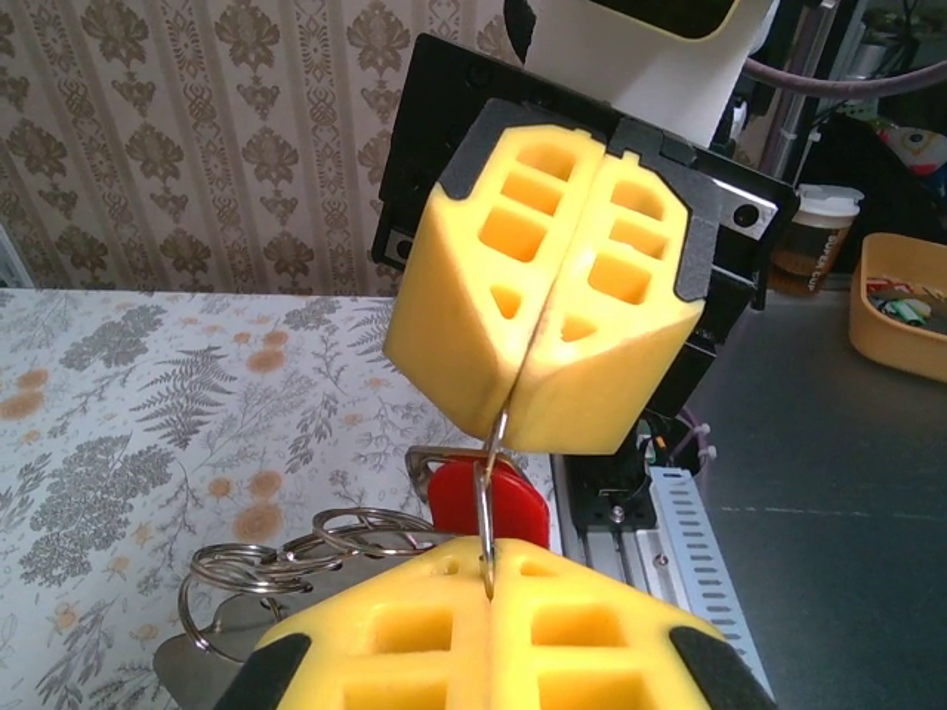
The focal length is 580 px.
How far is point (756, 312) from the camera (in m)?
0.757
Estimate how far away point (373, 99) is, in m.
0.659
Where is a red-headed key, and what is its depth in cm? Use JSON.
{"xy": [521, 511], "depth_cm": 10.1}
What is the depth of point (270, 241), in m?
0.774
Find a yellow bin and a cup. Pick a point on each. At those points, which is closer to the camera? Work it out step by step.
Yellow bin: pixel (885, 340), depth ≈ 64.8 cm
Cup: pixel (807, 247), depth ≈ 74.8 cm
Comparison: 64.8 < 74.8
Answer: yellow bin
